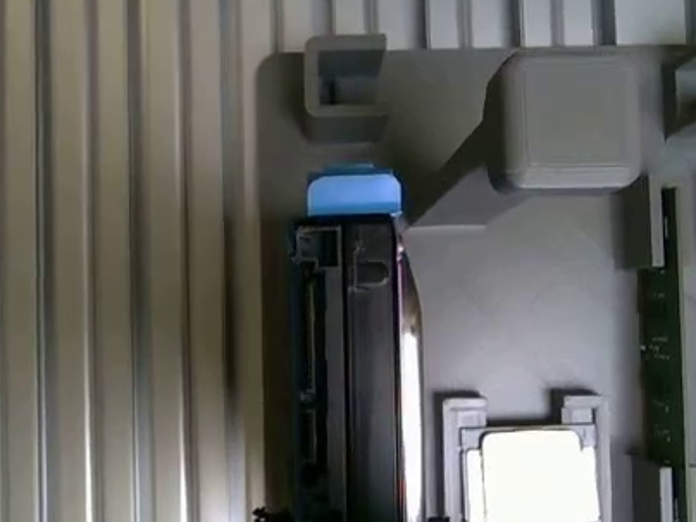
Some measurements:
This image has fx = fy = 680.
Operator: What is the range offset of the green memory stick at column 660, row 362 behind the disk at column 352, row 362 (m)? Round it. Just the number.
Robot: 0.14
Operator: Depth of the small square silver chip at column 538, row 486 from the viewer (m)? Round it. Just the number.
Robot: 0.26
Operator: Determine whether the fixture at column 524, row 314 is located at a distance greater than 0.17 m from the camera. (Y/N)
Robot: Y.
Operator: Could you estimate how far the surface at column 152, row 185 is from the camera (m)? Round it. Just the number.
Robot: 0.28
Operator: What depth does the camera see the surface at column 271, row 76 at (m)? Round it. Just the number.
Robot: 0.28
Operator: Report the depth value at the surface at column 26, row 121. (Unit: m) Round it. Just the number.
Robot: 0.28
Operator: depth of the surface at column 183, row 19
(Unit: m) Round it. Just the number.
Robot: 0.29
